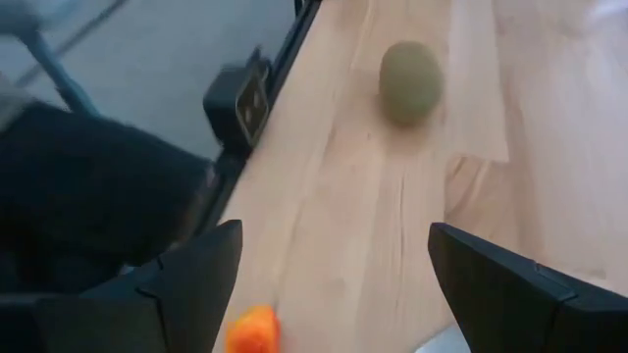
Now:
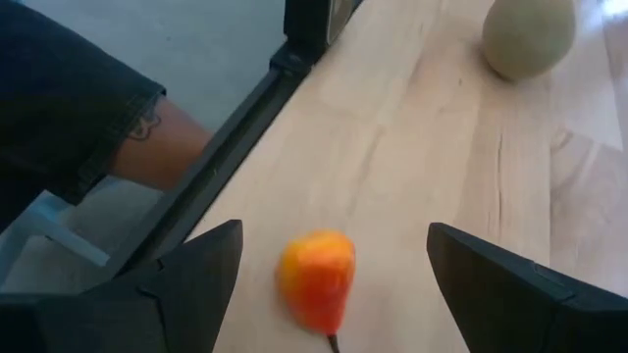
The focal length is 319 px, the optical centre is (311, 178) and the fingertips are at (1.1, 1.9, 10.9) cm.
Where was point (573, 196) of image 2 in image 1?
[465, 216]
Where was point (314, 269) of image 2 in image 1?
[241, 341]
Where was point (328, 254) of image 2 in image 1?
[249, 328]
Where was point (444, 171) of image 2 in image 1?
[356, 221]
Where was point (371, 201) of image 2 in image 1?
[299, 261]
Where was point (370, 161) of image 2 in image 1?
[297, 230]
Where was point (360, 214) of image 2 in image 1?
[291, 274]
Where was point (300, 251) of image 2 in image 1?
[232, 329]
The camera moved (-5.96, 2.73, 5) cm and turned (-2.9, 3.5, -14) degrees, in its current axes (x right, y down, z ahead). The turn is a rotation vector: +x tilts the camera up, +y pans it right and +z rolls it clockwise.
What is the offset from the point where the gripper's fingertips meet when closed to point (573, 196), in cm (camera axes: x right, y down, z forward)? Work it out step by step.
Same point in image 1: (465, 216)
Lens distortion: small
Without the rotation = (465, 216) rotated by (2.9, -3.5, 14) degrees = (430, 232)
Disparity in x = 430 - 573 = -143 px
Pixels from centre = 430 - 311 = 119 px
Depth = (focal length · move right - pixels from centre · move ahead) / disparity = (319 · (-5.96) - 119 · 5) / (-143) = (-1901.24 - 595) / (-143) = -2496.24 / (-143) = 17.5 cm
Right of the camera ≈ 14.6 cm
Down from the camera ≈ 1.0 cm
From the fingertips = (right, down, depth) - fingertips = (14.6, 1.0, 17.5) - (1.1, 1.9, 10.9) = (13.5, -0.9, 6.6) cm
Would the fingertips close on that exact spot? no
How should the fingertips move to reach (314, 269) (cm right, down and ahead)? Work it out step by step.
Same point in image 1: (241, 341)
Lens distortion: small
Without the rotation = (241, 341) rotated by (2.9, -3.5, 14) degrees = (187, 300)
Disparity in x = 187 - 314 = -127 px
Pixels from centre = 187 - 311 = -124 px
Depth = (focal length · move right - pixels from centre · move ahead) / disparity = (319 · (-5.96) - (-124) · 5) / (-127) = (-1901.24 - (-620)) / (-127) = -1281.24 / (-127) = 10.1 cm
Right of the camera = (x - centre x) · depth / focal length = (314 - 311) · 10.1 / 319 = 0.1 cm
Down from the camera = (y - centre y) · depth / focal length = (269 - 178) · 10.1 / 319 = 2.9 cm
From the fingertips = (right, down, depth) - fingertips = (0.1, 2.9, 10.1) - (1.1, 1.9, 10.9) = (-1.0, 1.0, -0.8) cm
Would the fingertips close on that exact spot? yes
